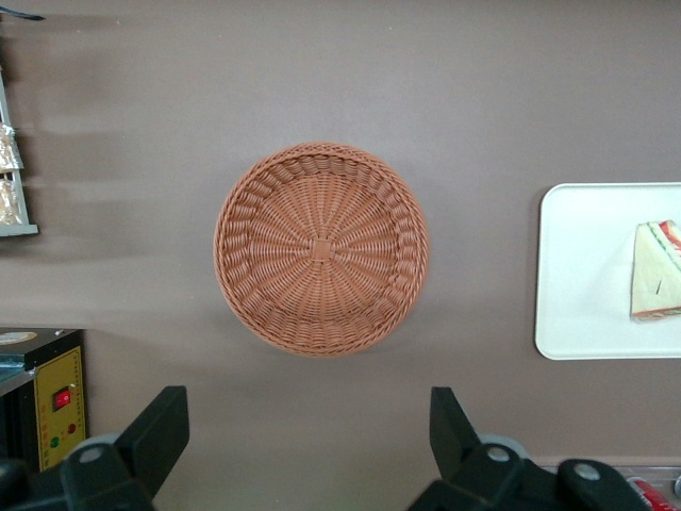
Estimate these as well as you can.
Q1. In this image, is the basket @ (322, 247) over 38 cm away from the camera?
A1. yes

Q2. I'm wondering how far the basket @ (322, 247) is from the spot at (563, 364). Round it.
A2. 41 cm

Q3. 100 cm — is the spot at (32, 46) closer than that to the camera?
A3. yes

